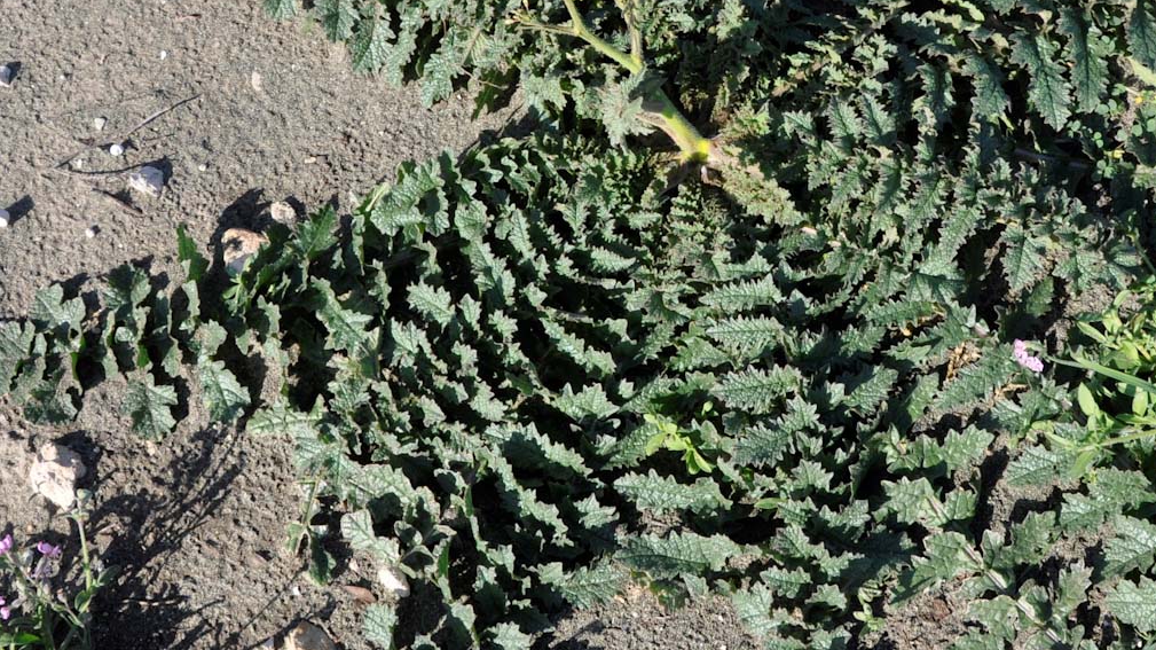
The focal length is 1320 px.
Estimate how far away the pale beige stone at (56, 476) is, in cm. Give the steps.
Edge pixels: (68, 447), (46, 502)
Actual size ≈ 14.2 cm
Size in the image = sqrt((68 - 46)^2 + (502 - 447)^2) = 59 px
Depth = focal length * actual size / size in the image = 1320 * 14.2 / 59 = 317.7 cm
